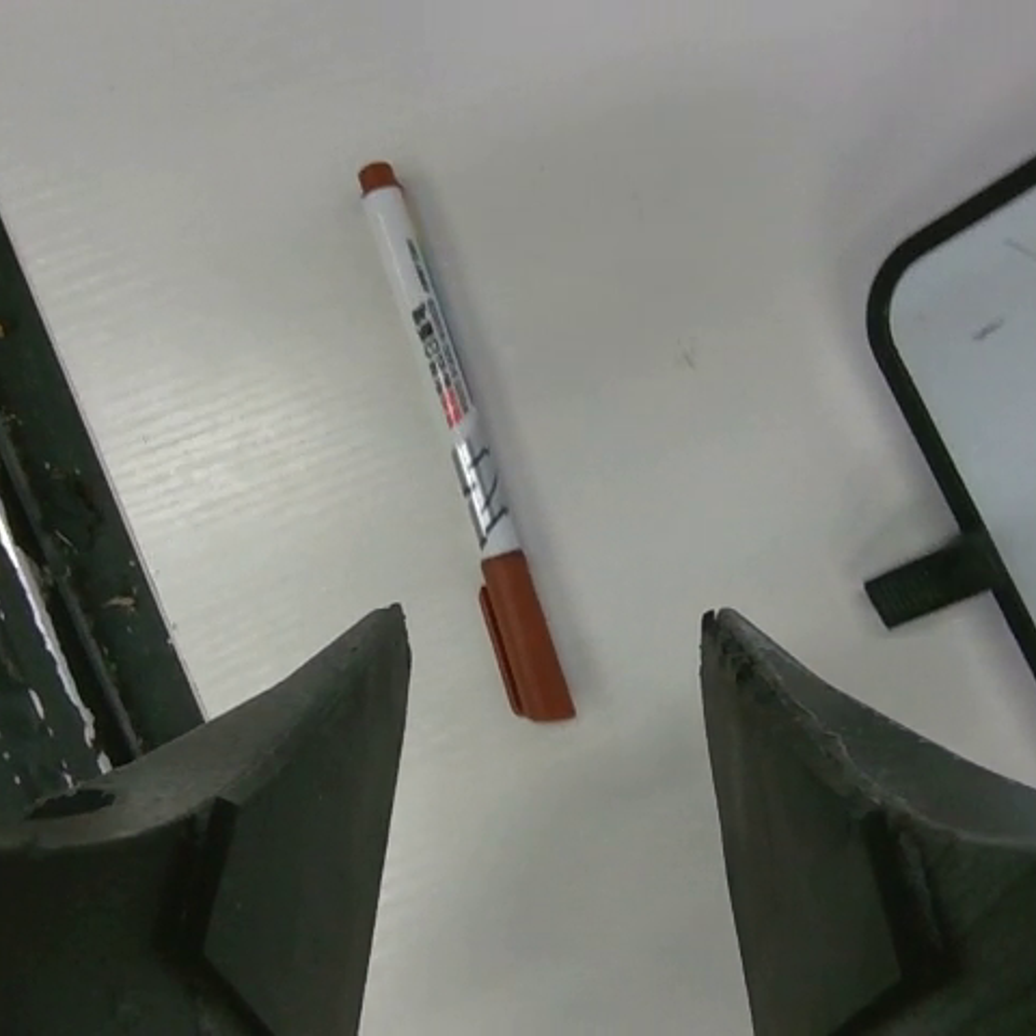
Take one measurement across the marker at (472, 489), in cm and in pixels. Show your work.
Actual size ≈ 14.2 cm
Edges: (369, 164), (546, 719)
Size in the image = √((546 - 369)² + (719 - 164)²) = 583 px
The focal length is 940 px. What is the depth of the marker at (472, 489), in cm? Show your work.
Distance = focal length · actual size / size in the image = 940 · 14.2 / 583 = 22.9 cm
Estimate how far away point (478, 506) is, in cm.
22.6
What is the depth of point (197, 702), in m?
0.22
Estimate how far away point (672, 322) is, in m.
0.24
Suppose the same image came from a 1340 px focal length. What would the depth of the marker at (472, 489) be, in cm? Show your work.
Distance = focal length · actual size / size in the image = 1340 · 14.2 / 583 = 32.6 cm
